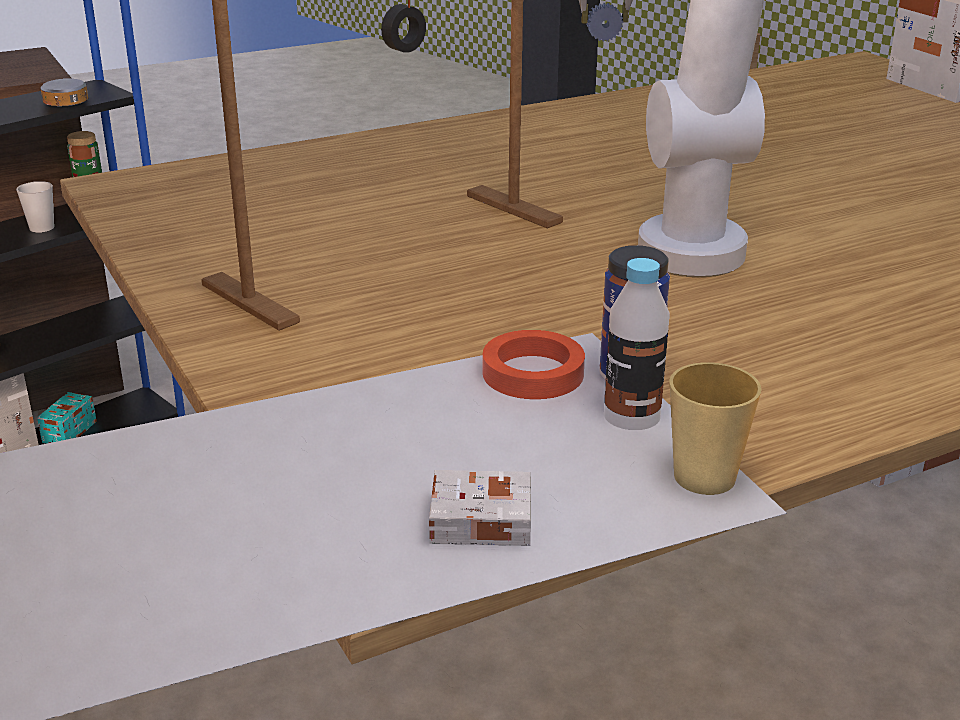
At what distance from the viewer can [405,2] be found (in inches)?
217.57

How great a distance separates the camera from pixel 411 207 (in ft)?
5.531

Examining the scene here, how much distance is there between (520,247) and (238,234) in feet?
1.254

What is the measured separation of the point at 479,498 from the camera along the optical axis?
1032 millimetres

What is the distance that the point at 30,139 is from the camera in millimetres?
2513

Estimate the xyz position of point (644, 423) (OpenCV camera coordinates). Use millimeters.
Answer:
(161, 62, 1177)

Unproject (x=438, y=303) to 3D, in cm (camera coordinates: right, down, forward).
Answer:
(-4.9, -6.7, 142.3)

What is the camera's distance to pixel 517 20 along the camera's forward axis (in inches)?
60.80

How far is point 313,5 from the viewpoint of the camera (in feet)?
19.877

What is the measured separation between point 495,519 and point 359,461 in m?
0.181

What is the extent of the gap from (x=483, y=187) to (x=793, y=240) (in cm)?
43.8

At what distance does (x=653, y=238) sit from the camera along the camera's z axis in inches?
59.26

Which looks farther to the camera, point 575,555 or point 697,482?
point 697,482

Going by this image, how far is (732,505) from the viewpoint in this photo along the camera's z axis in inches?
42.16

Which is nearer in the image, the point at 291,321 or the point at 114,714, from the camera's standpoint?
the point at 291,321

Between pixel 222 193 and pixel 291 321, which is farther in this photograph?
pixel 222 193

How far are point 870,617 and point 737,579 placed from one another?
24.4cm
